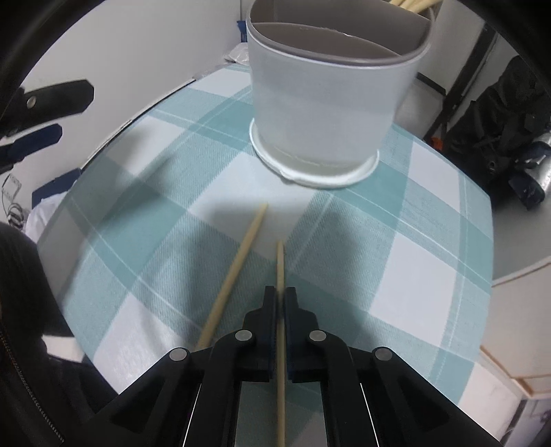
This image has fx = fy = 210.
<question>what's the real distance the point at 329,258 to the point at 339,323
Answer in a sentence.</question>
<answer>The actual distance between the point at 329,258 and the point at 339,323 is close to 0.044 metres.</answer>
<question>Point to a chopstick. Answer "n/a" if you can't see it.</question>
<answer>280,265</answer>
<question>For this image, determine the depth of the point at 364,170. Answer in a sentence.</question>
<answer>The distance between the lens and the point at 364,170 is 0.154 metres.</answer>
